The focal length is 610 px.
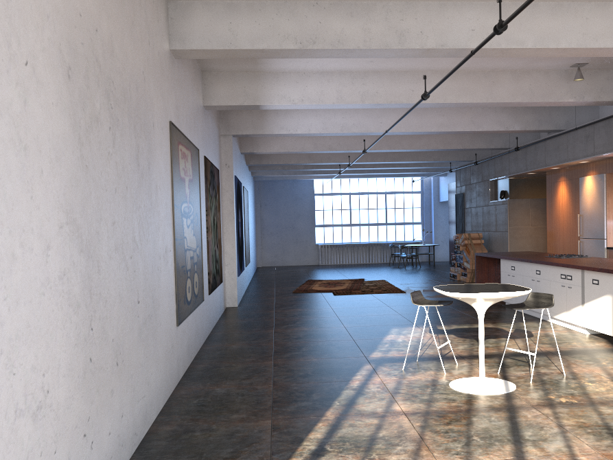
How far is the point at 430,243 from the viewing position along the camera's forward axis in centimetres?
2572

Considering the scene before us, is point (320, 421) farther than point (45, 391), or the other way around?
point (320, 421)

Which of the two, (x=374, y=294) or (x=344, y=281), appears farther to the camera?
(x=344, y=281)

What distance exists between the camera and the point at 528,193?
15.3 m

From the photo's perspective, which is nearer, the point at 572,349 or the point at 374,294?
the point at 572,349

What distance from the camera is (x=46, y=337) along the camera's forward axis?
2.79 m

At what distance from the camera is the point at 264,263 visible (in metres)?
25.4

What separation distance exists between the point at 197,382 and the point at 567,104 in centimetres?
740

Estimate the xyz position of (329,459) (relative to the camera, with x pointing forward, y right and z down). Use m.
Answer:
(4.05, 0.16, 1.55)

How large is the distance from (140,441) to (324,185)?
70.4 ft

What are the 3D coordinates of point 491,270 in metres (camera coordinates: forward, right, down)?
(12.28, 3.77, 0.83)

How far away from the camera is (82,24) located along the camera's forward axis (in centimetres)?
352

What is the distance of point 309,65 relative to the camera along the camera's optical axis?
909cm

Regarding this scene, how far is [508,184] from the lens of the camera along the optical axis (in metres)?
15.3

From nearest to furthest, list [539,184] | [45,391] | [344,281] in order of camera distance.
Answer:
[45,391], [539,184], [344,281]

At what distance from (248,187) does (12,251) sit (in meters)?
16.9

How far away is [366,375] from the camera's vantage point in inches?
248

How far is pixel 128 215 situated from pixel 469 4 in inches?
175

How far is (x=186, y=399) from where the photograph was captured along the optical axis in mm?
5635

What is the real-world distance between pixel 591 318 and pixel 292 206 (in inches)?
714

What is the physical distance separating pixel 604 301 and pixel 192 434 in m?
5.57

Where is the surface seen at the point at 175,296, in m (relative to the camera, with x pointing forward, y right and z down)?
(6.29, -1.35, 0.68)

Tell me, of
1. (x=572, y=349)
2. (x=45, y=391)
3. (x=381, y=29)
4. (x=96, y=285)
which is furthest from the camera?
(x=572, y=349)
